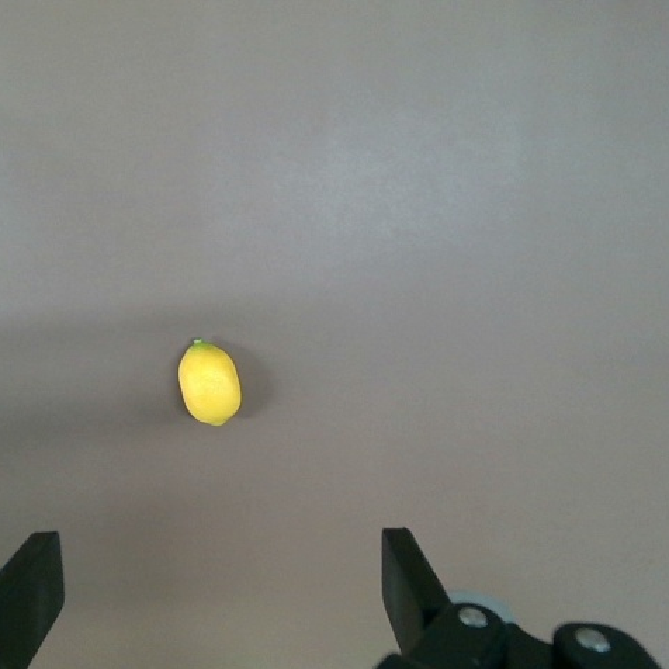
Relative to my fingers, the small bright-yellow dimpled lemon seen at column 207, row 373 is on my left.
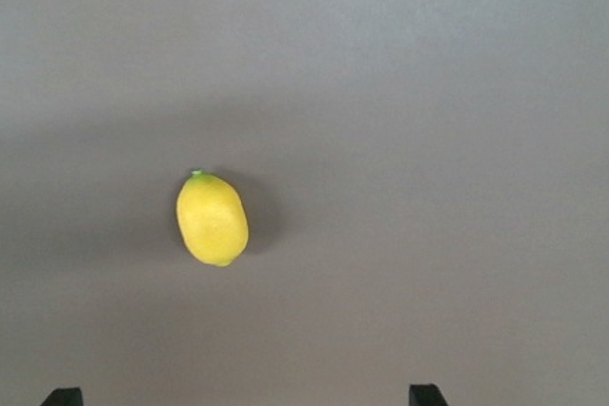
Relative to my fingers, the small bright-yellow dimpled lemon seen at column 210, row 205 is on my left.
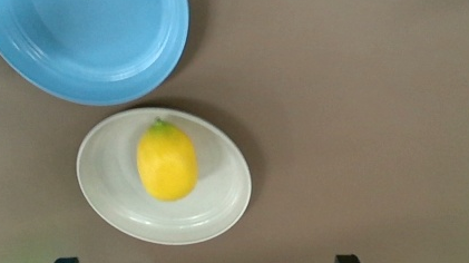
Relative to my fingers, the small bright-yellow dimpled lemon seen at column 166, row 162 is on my left.
